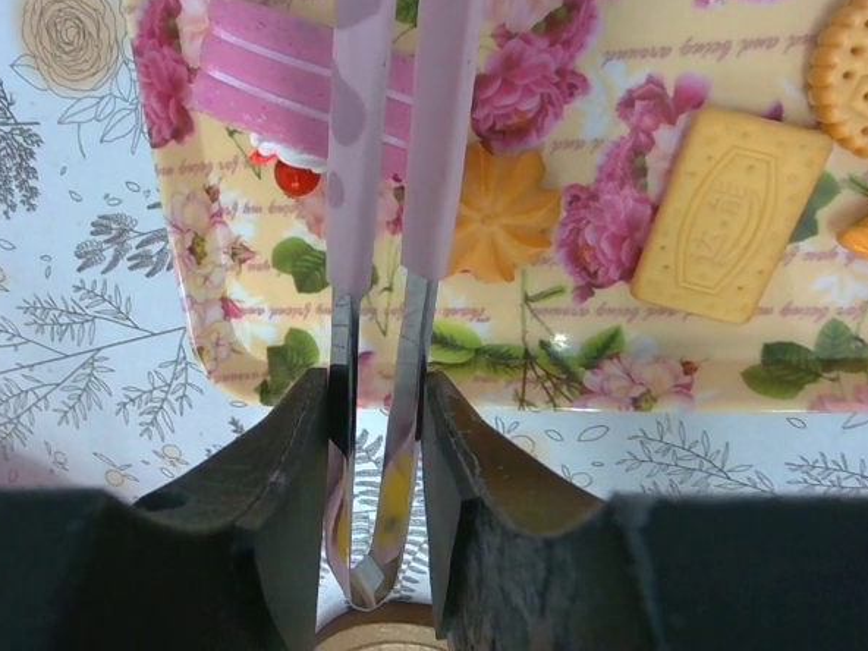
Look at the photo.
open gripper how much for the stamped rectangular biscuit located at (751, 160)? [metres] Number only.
0.035
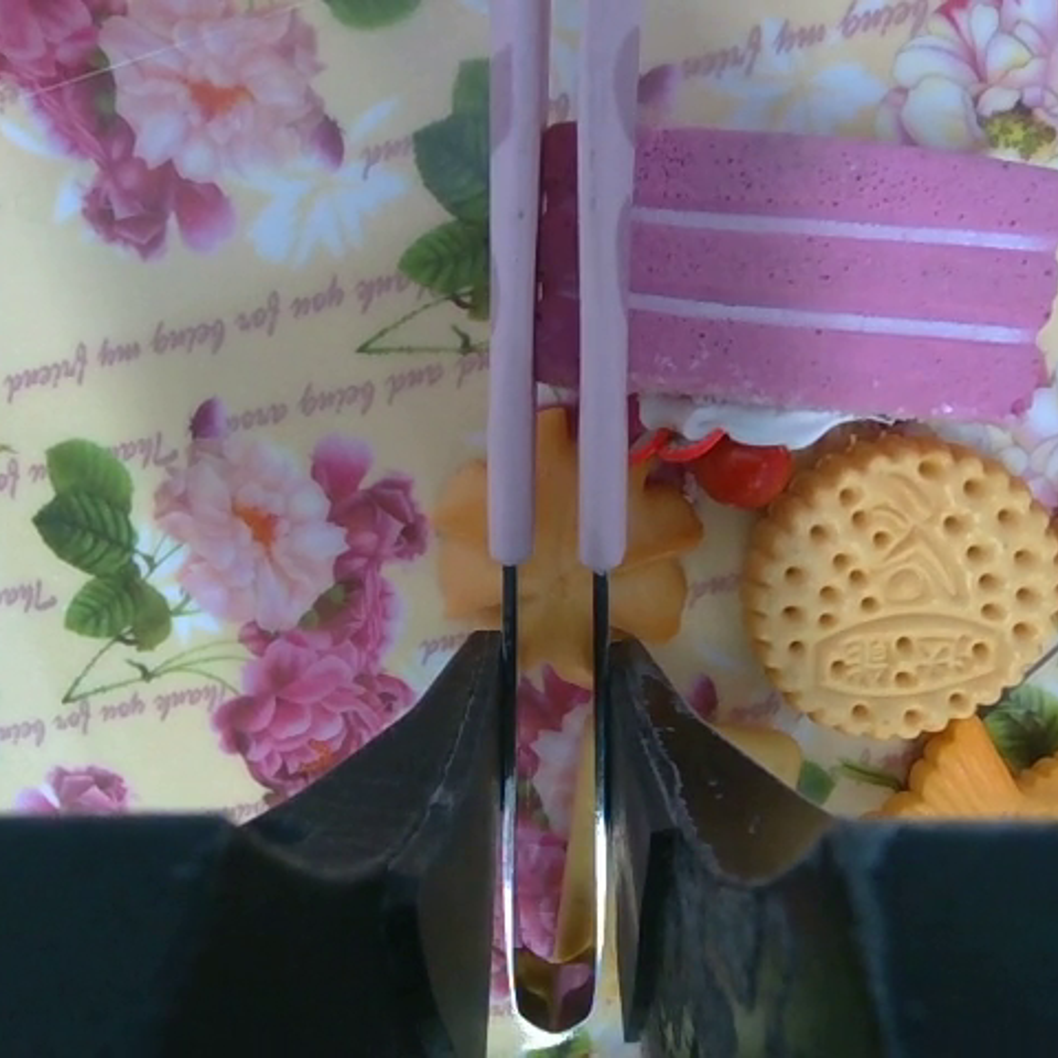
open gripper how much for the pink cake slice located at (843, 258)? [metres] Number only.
0.033
